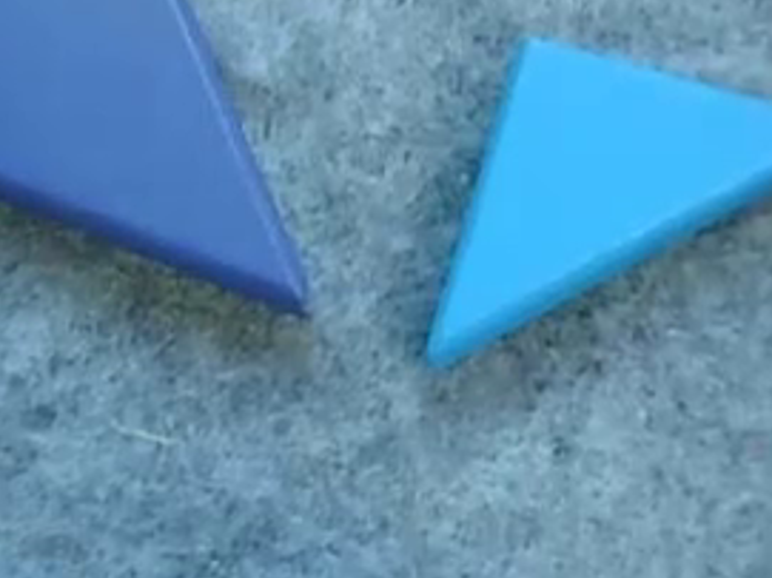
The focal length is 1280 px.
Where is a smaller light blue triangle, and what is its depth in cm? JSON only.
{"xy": [613, 158], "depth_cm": 12.6}
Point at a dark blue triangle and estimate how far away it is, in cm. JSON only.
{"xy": [44, 72], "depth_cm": 13.0}
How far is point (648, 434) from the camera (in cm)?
13.3
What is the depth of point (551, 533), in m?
0.13
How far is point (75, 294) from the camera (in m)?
0.14
